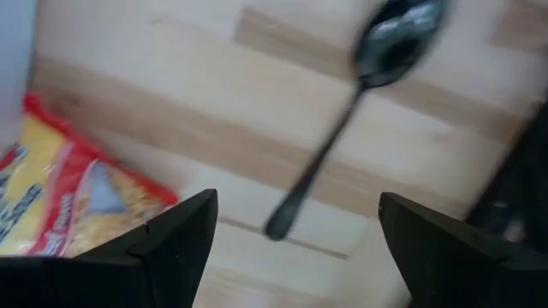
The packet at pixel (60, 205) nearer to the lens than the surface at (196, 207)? No
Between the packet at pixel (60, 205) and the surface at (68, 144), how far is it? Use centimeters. 4.0 centimeters
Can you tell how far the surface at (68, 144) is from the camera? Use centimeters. 17.9 centimeters
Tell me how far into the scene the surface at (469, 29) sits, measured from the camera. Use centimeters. 18.0 centimeters
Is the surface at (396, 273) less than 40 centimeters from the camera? Yes
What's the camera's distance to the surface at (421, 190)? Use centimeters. 21.6 centimeters
